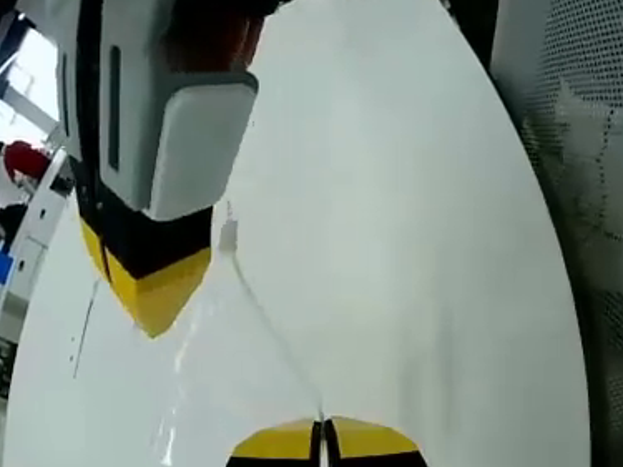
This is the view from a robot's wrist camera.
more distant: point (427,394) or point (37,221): point (37,221)
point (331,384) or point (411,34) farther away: point (411,34)
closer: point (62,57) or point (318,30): point (62,57)
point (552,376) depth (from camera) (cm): 13.4
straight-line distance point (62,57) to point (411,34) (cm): 36.5
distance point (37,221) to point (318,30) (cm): 253.5
